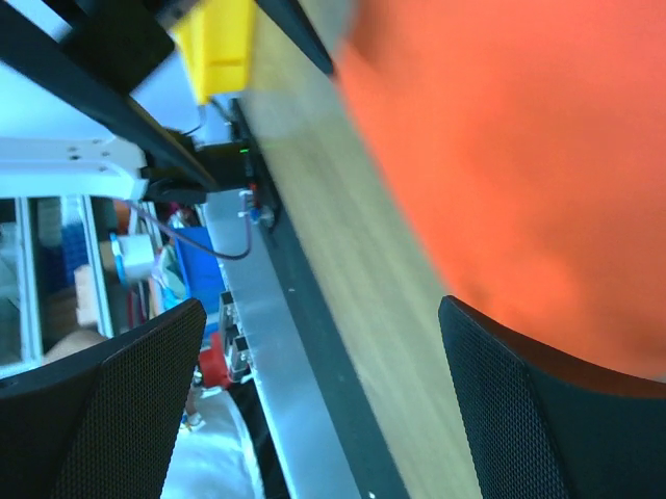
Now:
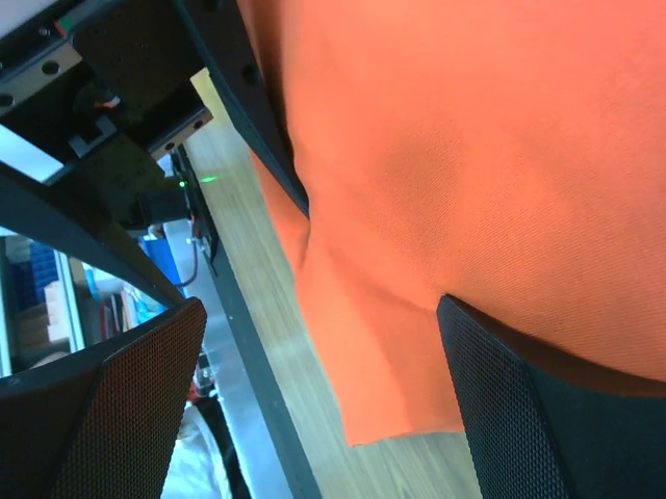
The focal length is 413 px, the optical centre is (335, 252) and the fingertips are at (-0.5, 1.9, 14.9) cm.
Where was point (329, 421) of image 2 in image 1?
[428, 388]
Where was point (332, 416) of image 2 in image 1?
[434, 381]
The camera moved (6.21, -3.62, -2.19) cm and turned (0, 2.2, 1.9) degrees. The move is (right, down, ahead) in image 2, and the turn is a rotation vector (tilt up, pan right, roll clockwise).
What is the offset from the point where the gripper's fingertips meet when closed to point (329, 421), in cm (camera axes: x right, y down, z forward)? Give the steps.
In image 1: (428, 388)
Lens distortion: small
With the camera's turn undone = (428, 388) rotated by (0, -2.2, -1.9) degrees = (416, 384)
Disparity in x = 416 - 329 = 87 px
Pixels from centre = 416 - 335 = 81 px
Depth = (focal length * move right - pixels from centre * move ahead) / disparity = (413 * 6.21 - 81 * (-2.19)) / 87 = (2564.73 - (-177.39)) / 87 = 2742.12 / 87 = 31.5 cm
Right of the camera = (x - centre x) * depth / focal length = (329 - 335) * 31.5 / 413 = -0.5 cm
Down from the camera = (y - centre y) * depth / focal length = (421 - 252) * 31.5 / 413 = 12.9 cm
Offset = (right, down, depth) - fingertips = (-0.5, 12.9, 31.5) - (-0.5, 1.9, 14.9) = (0.0, 11.0, 16.6) cm
If I closed now, would that point be between the fingertips? no
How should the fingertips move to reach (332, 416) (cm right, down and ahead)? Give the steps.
In image 1: (434, 381)
Lens distortion: small
With the camera's turn undone = (434, 381) rotated by (0, -2.2, -1.9) degrees = (422, 377)
Disparity in x = 422 - 332 = 90 px
Pixels from centre = 422 - 335 = 87 px
Depth = (focal length * move right - pixels from centre * move ahead) / disparity = (413 * 6.21 - 87 * (-2.19)) / 90 = (2564.73 - (-190.53)) / 90 = 2755.26 / 90 = 30.6 cm
Right of the camera = (x - centre x) * depth / focal length = (332 - 335) * 30.6 / 413 = -0.2 cm
Down from the camera = (y - centre y) * depth / focal length = (416 - 252) * 30.6 / 413 = 12.2 cm
Offset = (right, down, depth) - fingertips = (-0.2, 12.2, 30.6) - (-0.5, 1.9, 14.9) = (0.3, 10.3, 15.7) cm
If I closed now, would that point be between the fingertips? no
